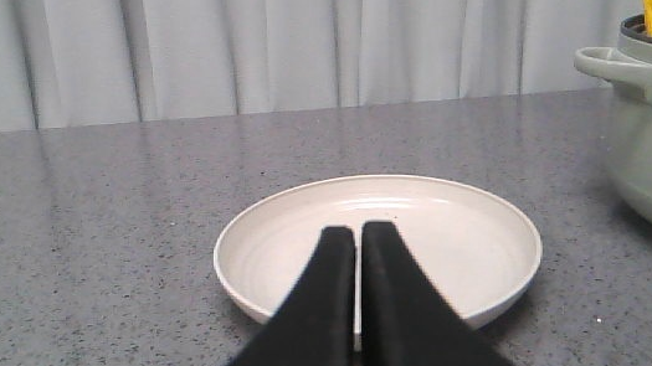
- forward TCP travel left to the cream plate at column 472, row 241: 9.5 inches
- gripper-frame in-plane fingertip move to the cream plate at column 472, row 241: 3.2 inches to the right, 6.1 inches down
